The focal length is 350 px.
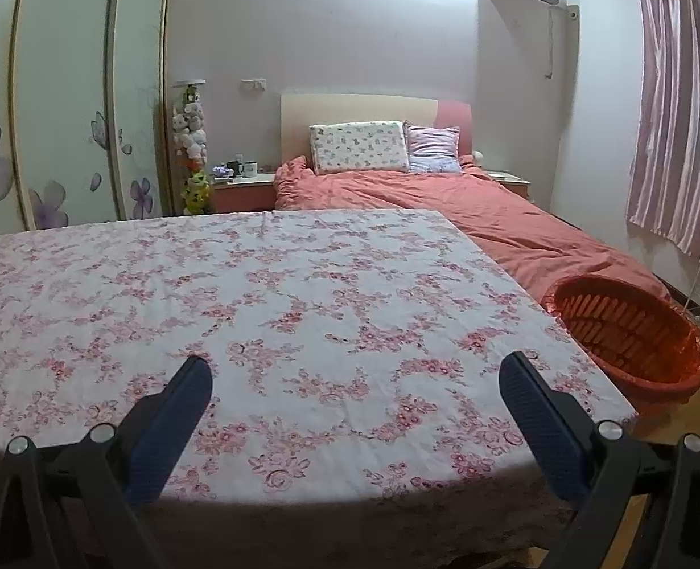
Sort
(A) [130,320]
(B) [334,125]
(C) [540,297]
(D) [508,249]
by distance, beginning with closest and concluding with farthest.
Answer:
1. (A) [130,320]
2. (C) [540,297]
3. (D) [508,249]
4. (B) [334,125]

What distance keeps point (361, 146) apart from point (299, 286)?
199.8 centimetres

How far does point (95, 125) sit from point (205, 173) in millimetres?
1033

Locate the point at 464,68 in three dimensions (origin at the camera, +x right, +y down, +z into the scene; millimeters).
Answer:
(898, -1689, 2271)

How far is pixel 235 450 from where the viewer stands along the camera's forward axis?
210 millimetres

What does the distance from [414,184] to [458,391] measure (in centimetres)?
187.8

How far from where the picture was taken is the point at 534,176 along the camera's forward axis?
9.265 ft

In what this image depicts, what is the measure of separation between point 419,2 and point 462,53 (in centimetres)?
53.5

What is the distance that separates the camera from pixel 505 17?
2.094 meters

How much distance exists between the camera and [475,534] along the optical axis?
0.230 m

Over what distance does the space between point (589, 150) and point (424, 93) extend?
1565mm

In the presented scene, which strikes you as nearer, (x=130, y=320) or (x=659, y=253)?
(x=130, y=320)

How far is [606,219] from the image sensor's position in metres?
2.334

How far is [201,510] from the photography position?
0.169 metres

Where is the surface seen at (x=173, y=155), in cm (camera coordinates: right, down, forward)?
(-122.6, -87.0, 209.1)

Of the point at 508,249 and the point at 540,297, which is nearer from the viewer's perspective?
the point at 540,297

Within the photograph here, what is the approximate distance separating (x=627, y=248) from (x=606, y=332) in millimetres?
2483

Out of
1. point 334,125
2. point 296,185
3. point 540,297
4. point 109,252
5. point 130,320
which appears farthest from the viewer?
point 334,125

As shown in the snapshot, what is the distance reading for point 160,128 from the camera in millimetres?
1970

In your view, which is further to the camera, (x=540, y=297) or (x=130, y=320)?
(x=540, y=297)

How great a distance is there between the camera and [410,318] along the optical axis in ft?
1.185

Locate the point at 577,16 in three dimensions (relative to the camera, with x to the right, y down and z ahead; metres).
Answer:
(2.097, -2.429, 1.985)

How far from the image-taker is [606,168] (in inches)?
88.19
